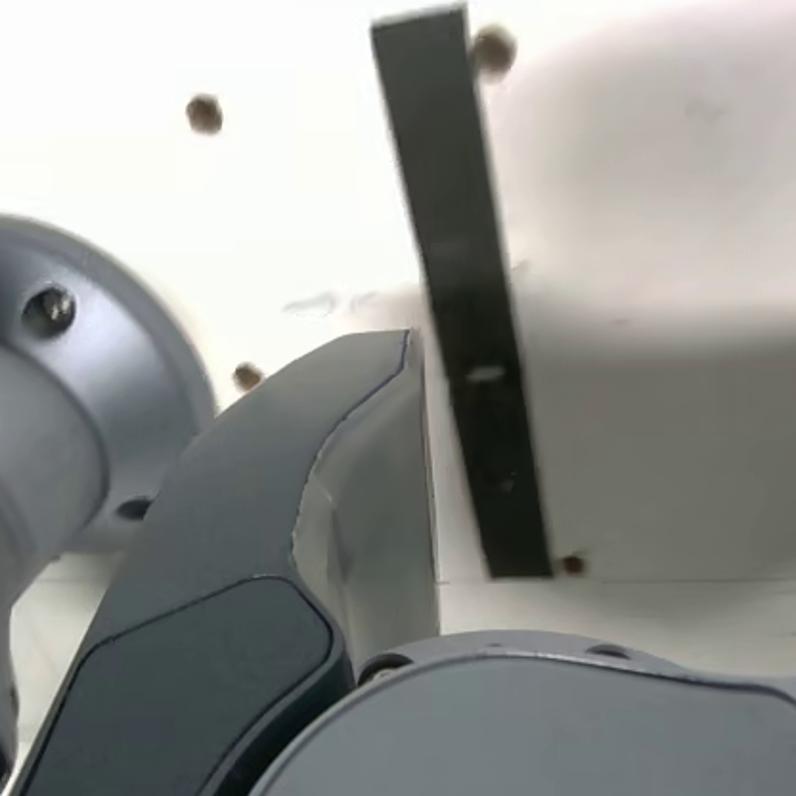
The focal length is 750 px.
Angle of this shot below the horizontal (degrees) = 57
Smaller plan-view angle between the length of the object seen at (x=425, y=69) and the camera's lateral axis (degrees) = 77
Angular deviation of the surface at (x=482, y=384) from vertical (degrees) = 90
